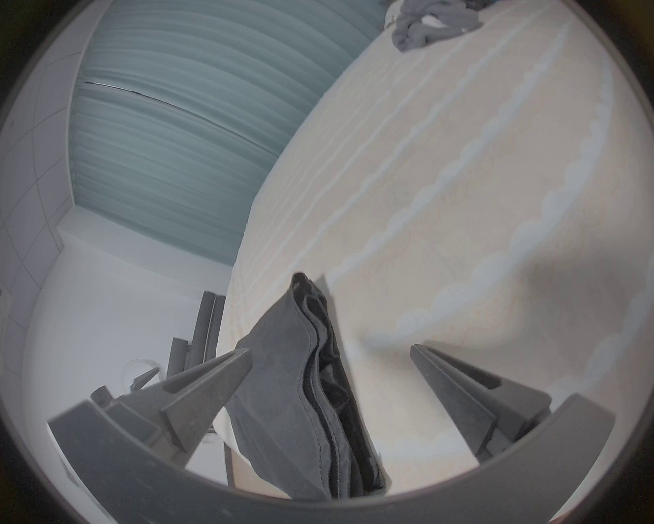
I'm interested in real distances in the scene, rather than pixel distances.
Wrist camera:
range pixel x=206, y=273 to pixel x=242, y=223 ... 0.879 m
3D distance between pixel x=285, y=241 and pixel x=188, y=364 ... 2.040 m
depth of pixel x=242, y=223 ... 1.824 m
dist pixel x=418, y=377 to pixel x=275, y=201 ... 0.591 m
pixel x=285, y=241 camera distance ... 0.342 m
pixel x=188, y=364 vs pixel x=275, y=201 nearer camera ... Pixel x=275, y=201
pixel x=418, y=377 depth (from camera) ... 0.087 m
